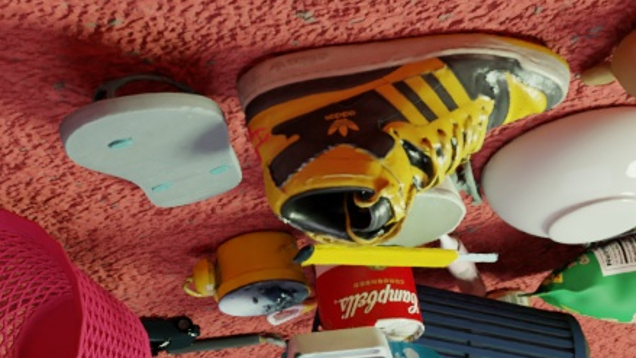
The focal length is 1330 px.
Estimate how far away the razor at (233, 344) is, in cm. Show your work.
Edge pixels: (165, 349), (286, 341)
Physical size parallel to the image plane ≈ 12.9 cm
Size in pixels = sqrt((286 - 165)^2 + (349 - 341)^2) = 121 px
Depth = focal length * physical size / size in pixels = 1330 * 12.9 / 121 = 141.8 cm
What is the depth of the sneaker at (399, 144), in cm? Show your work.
Edge pixels: (244, 117), (570, 79)
Physical size parallel to the image plane ≈ 22.5 cm
Size in pixels = sqrt((570 - 244)^2 + (117 - 79)^2) = 328 px
Depth = focal length * physical size / size in pixels = 1330 * 22.5 / 328 = 91.2 cm
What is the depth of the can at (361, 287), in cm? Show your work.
Edge pixels: (300, 252), (424, 330)
Physical size parallel to the image plane ≈ 12.5 cm
Size in pixels = sqrt((424 - 300)^2 + (330 - 252)^2) = 146 px
Depth = focal length * physical size / size in pixels = 1330 * 12.5 / 146 = 113.9 cm
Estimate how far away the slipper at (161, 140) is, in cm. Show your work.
Edge pixels: (84, 105), (237, 185)
Physical size parallel to the image plane ≈ 11.9 cm
Size in pixels = sqrt((237 - 84)^2 + (185 - 105)^2) = 173 px
Depth = focal length * physical size / size in pixels = 1330 * 11.9 / 173 = 91.5 cm
